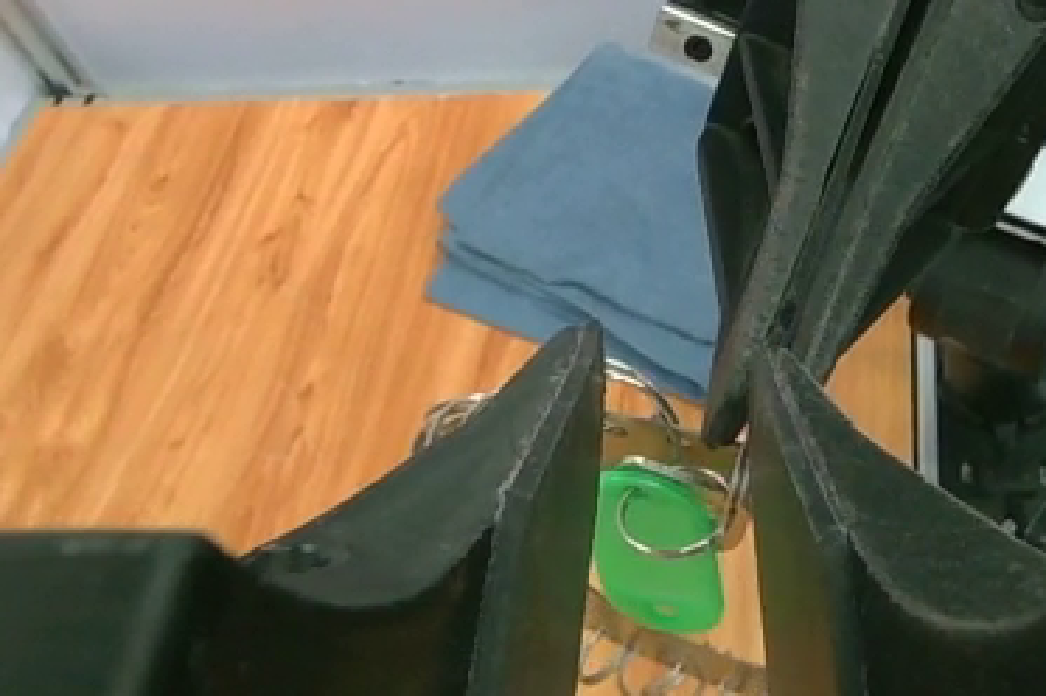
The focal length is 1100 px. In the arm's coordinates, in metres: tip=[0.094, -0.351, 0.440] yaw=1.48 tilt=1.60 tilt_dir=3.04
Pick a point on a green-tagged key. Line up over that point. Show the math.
Green-tagged key: pixel (640, 585)
Where the gripper would land: (681, 405)
Error right in the picture ≈ -0.011 m
Error up in the picture ≈ -0.014 m
Picture right, in the arm's axes = (cos(yaw), sin(yaw)) = (cos(1.48), sin(1.48)) = (0.091, 0.996)
Picture up, in the arm's axes = (-sin(yaw), cos(yaw)) = (-0.996, 0.091)
Move = error right × picture right + error up × picture up = -0.011 × (0.091, 0.996) + (-0.014) × (-0.996, 0.091) = (0.013, -0.012) m
New position = tip + move = (0.094, -0.351) + (0.013, -0.012) = (0.107, -0.363) m
Length of the move = √(0.013² + (-0.012)²) = 0.018 m
Lined up to begin with (within 0.02 m)? 0.018 < 0.02, so yes
